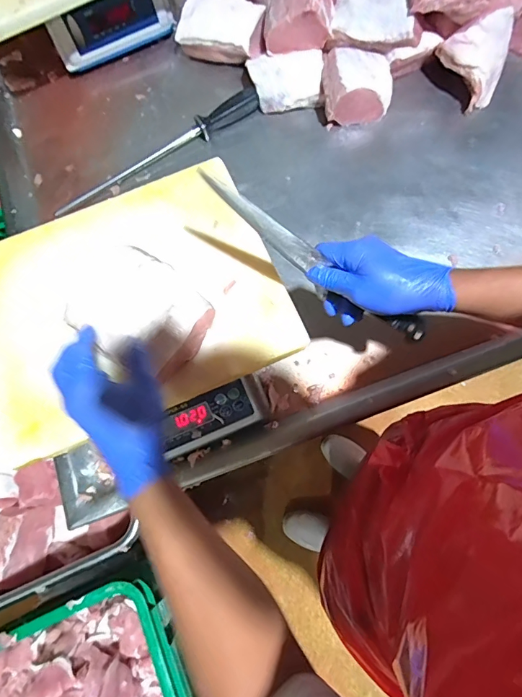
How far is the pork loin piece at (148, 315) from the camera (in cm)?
50.6
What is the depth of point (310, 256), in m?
0.45
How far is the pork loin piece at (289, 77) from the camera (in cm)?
77.8
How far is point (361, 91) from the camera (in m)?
0.73
